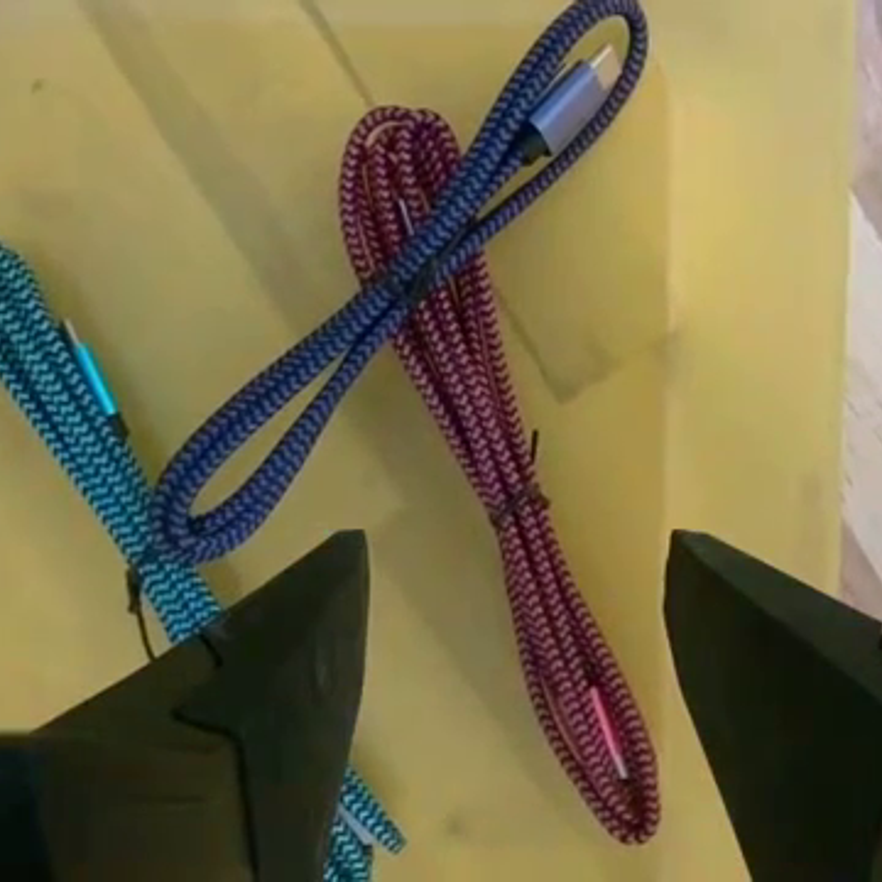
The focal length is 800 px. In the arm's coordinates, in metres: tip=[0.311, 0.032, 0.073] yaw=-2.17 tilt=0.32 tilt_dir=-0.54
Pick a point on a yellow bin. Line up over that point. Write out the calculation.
Yellow bin: at (121, 131)
Going straight down, the gripper lands at: (512, 510)
Gap right in the picture: about -0.091 m
Gap up in the picture: about 0.088 m
Picture right, in the arm's axes = (cos(yaw), sin(yaw)) = (cos(-2.17), sin(-2.17)) = (-0.564, -0.826)
Picture up, in the arm's axes = (-sin(yaw), cos(yaw)) = (0.826, -0.564)
Move = gap right * picture right + gap up * picture up = -0.091 * (-0.564, -0.826) + 0.088 * (0.826, -0.564) = (0.124, 0.026) m
Goal = tip + move = (0.311, 0.032) + (0.124, 0.026) = (0.435, 0.058) m
Length of the move = sqrt(0.124^2 + 0.026^2) = 0.127 m
Lined up to begin with (within 0.02 m)? 0.127 >= 0.02, so no
